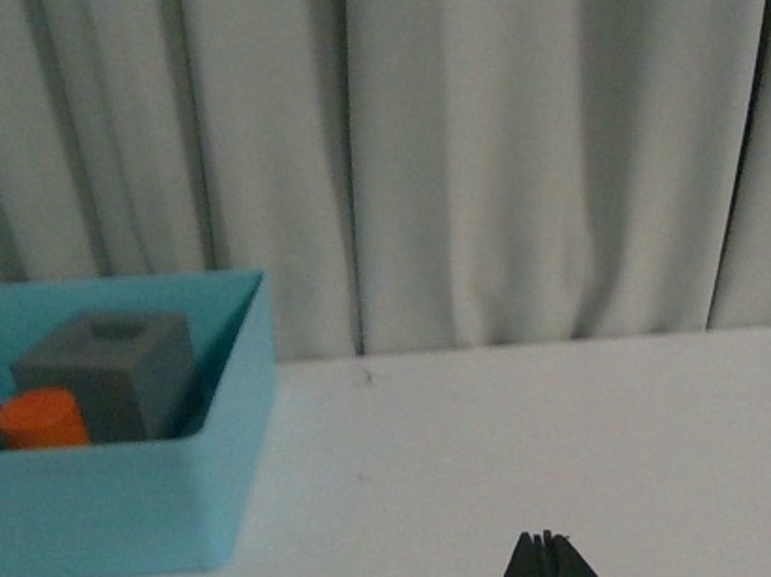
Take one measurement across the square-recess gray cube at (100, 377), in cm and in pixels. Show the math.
Physical span ≈ 12.4 cm
Opposite edges: (15, 377), (194, 377)
Span in the image = 194 - 15 = 179 px
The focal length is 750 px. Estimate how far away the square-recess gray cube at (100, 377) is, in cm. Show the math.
Depth = focal length · physical span / span in the image = 750 · 12.4 / 179 = 52.0 cm
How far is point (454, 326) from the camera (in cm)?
68.7
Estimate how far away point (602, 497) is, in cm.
52.3
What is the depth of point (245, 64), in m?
0.537
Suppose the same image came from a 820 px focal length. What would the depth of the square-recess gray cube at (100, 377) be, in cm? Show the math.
Depth = focal length · physical span / span in the image = 820 · 12.4 / 179 = 56.8 cm
